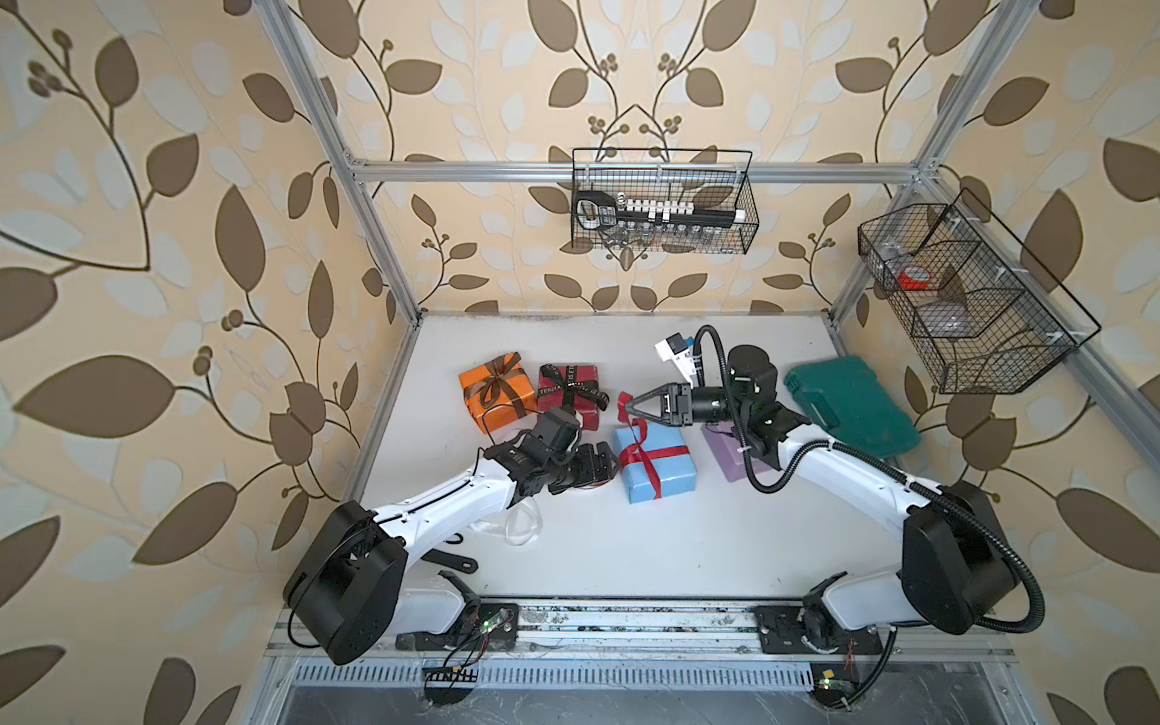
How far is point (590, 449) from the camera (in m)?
0.758
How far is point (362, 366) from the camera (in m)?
1.018
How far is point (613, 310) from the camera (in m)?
1.255
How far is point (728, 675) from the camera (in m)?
0.713
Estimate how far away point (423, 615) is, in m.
0.567
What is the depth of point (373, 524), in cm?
45.6
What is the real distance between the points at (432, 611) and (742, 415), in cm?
49.6
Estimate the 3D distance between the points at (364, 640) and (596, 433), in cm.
61.0
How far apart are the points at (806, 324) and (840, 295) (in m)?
0.116
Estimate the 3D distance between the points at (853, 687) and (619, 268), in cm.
94.3
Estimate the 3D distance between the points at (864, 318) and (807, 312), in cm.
14.2
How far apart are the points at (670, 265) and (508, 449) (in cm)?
69.2
